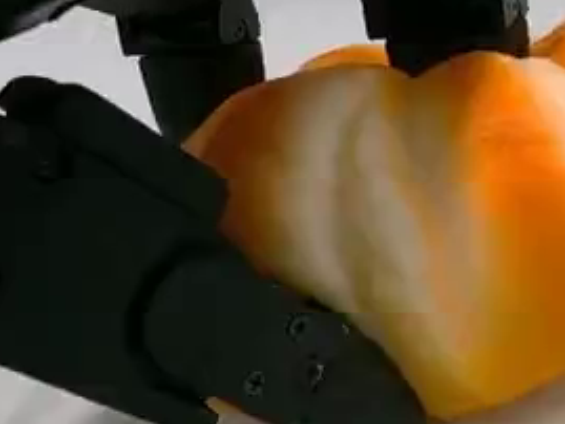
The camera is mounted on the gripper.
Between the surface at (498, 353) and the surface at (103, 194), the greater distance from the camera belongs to the surface at (498, 353).
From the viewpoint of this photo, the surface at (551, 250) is 0.116 meters away.
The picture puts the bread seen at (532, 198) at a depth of 0.116 meters.
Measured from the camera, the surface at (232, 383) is 0.100 meters away.
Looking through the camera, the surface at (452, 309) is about 0.118 meters away.
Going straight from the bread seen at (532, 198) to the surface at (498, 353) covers 0.023 meters.
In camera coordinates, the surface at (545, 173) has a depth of 0.116 meters.
